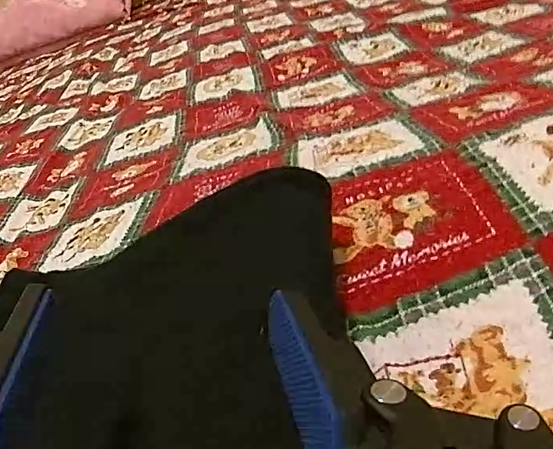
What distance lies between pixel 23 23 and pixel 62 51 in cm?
21.7

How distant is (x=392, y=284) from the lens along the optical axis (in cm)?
17.3

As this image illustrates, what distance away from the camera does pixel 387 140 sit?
0.921 ft

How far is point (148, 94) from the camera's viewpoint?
2.094ft

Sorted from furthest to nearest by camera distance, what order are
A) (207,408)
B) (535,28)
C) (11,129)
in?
1. (11,129)
2. (535,28)
3. (207,408)

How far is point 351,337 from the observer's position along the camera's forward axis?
6.30 inches

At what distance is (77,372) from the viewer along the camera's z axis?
162 mm

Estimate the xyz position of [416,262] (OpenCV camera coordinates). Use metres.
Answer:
(0.053, 0.015, 0.177)

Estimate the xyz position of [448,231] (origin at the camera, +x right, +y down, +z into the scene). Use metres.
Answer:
(0.068, 0.004, 0.184)

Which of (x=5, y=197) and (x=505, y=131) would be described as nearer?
(x=505, y=131)

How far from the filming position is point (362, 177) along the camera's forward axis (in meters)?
0.247

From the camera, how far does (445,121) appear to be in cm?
28.0

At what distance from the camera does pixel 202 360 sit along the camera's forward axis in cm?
15.3

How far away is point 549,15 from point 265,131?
373 mm

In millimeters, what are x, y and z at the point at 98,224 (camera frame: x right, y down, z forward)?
(-125, 2, 330)

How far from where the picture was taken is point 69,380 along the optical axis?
15.9cm

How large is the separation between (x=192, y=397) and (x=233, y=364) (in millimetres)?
16

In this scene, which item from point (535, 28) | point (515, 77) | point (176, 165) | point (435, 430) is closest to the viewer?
point (435, 430)

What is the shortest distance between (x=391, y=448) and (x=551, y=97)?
258mm

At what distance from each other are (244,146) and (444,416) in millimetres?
310

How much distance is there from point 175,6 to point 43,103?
643 millimetres

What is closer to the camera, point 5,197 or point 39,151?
point 5,197

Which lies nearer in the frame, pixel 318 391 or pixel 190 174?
pixel 318 391
